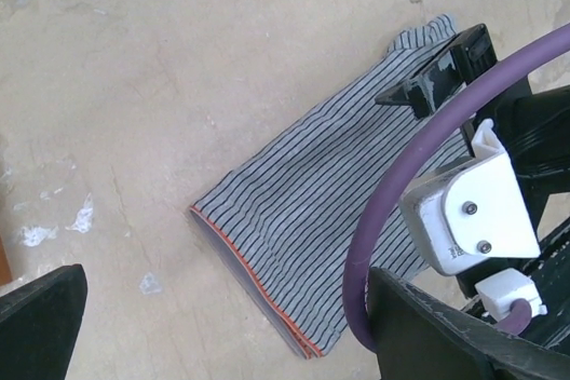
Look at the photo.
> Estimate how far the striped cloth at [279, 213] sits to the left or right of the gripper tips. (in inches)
right by 1.4
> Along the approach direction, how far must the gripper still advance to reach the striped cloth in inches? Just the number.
6.6
